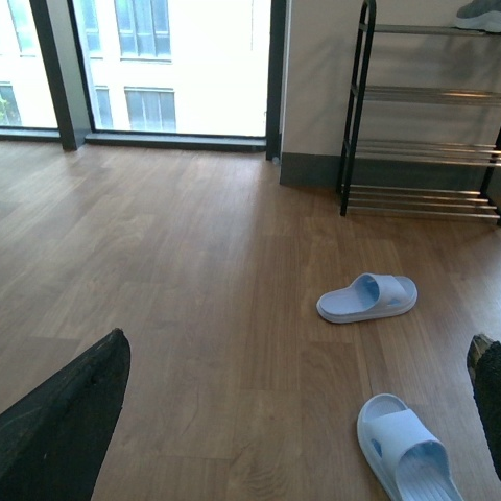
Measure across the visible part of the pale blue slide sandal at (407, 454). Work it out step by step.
True size ≈ 9.7 cm
Endpoints: (375, 474), (435, 437)
Apparent size = √((435 - 375)² + (474 - 437)²) = 70 px
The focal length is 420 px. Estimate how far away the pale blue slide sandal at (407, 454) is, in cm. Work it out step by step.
Depth = focal length · true size / apparent size = 420 · 9.7 / 70 = 58.2 cm
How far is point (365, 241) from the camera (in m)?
1.125
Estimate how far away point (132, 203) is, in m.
1.317
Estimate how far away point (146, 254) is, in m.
1.061
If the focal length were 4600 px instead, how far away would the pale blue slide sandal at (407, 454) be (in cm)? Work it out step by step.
Depth = focal length · true size / apparent size = 4600 · 9.7 / 70 = 637.4 cm
